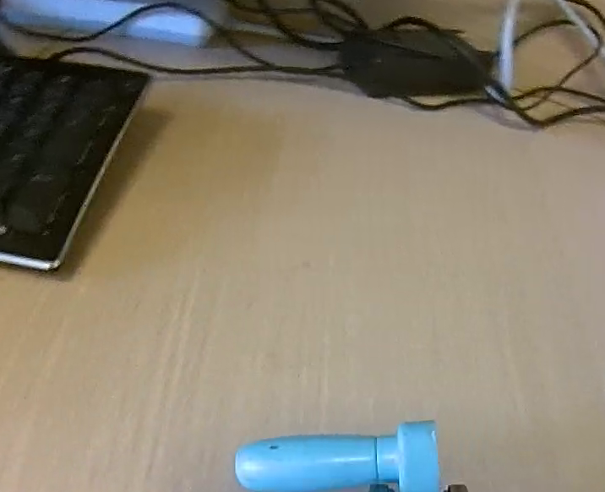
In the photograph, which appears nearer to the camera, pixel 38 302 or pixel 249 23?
pixel 38 302

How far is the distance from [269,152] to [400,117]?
11.6 centimetres

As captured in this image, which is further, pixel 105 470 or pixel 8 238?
pixel 8 238

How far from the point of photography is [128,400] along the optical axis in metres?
0.225

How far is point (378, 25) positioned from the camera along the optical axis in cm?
50.7

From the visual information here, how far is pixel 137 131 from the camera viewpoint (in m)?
0.364

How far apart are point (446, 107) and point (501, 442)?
0.969 feet

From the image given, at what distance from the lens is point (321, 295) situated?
0.287 m

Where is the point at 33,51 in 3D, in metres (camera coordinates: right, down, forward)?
(-0.199, -0.146, 0.419)

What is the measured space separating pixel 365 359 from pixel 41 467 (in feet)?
0.453

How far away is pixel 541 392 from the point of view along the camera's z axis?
0.873ft

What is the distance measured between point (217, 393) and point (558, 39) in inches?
16.91

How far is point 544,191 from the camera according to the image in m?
0.404

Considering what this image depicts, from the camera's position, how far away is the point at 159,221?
30.5 cm

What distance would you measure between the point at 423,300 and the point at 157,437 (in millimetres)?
144

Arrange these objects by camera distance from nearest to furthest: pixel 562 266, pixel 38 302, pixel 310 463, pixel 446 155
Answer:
1. pixel 310 463
2. pixel 38 302
3. pixel 562 266
4. pixel 446 155

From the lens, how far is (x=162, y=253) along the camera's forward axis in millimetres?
289

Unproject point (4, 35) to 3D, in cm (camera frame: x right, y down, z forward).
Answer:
(-23.0, -16.4, 42.5)

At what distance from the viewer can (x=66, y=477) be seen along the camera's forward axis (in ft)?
0.646

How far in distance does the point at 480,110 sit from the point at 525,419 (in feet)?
0.964

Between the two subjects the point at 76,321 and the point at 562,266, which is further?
the point at 562,266

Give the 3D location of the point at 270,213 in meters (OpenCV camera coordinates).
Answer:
(-0.016, -0.017, 0.326)

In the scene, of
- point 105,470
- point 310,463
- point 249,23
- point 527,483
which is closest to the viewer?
point 310,463
